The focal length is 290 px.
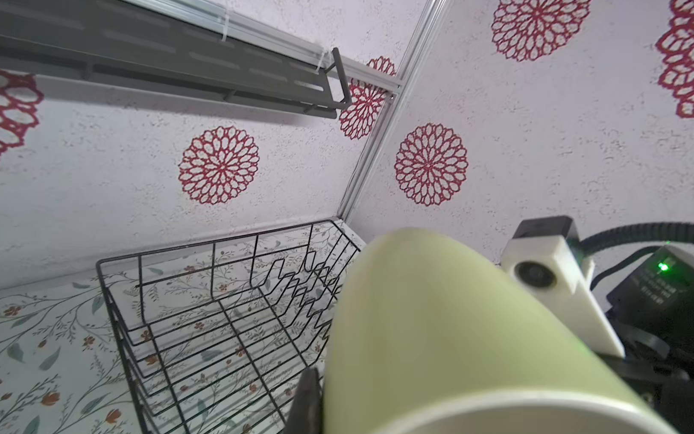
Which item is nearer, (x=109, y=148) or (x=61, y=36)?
(x=61, y=36)

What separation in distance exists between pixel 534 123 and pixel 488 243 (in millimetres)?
273

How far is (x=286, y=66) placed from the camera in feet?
1.568

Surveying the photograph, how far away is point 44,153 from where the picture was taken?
0.361 m

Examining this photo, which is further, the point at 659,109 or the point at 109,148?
the point at 659,109

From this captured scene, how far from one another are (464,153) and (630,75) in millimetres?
303

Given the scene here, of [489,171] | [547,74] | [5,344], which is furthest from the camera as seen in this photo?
[489,171]

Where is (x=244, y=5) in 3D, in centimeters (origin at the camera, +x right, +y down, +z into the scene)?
(-15.3, -29.5, 42.7)

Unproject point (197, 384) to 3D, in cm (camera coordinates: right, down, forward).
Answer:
(-21.5, 22.4, 40.0)

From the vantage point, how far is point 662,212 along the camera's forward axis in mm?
528

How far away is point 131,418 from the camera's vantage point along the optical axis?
34.3 cm

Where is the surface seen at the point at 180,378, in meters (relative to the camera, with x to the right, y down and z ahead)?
(-0.237, 0.215, 0.397)

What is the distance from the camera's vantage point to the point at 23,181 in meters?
0.361

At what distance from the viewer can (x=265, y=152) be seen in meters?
0.610

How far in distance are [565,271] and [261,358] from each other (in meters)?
0.442

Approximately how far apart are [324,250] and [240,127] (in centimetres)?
35.3

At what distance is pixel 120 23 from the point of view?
0.303m

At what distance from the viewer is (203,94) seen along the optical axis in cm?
37.3

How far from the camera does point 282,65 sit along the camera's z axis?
47.3 centimetres

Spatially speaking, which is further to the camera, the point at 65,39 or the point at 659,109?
the point at 659,109

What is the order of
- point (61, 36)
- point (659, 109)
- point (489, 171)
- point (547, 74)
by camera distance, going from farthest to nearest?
point (489, 171) → point (547, 74) → point (659, 109) → point (61, 36)

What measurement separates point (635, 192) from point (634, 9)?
0.974 feet

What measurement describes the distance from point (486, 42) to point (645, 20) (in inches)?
9.96
